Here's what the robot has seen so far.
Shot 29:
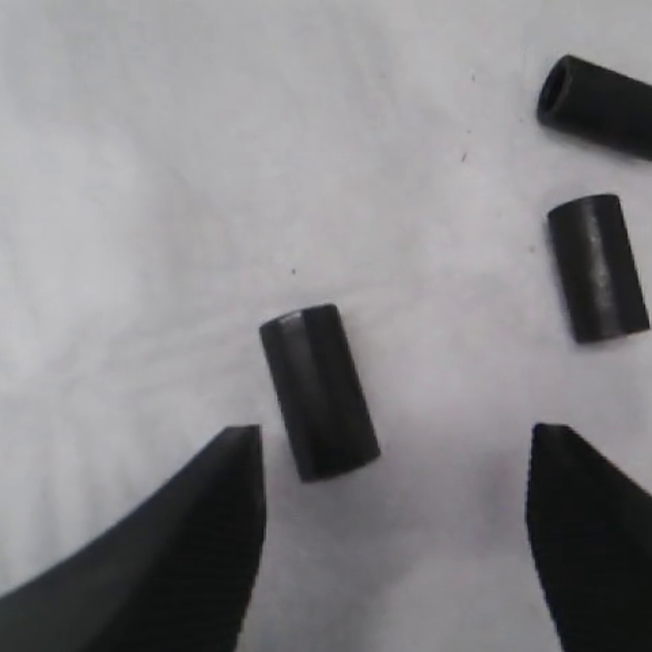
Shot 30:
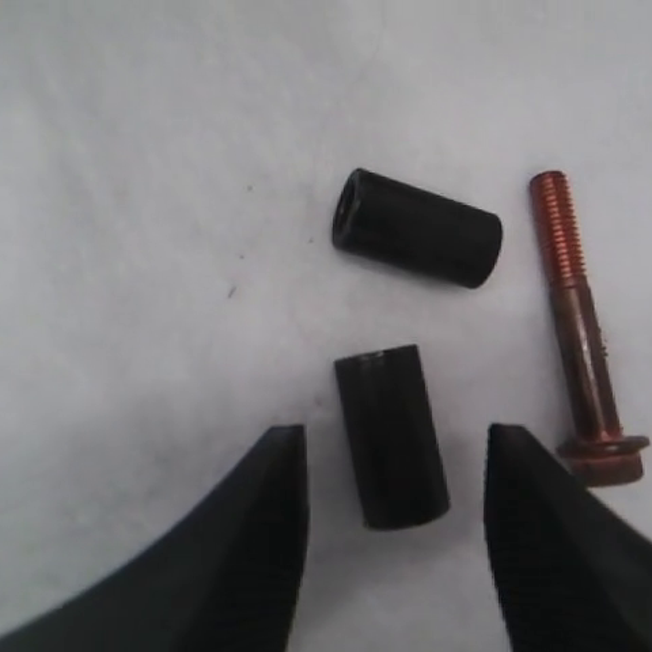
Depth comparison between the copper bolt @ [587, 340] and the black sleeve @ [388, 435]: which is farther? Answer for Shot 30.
The copper bolt.
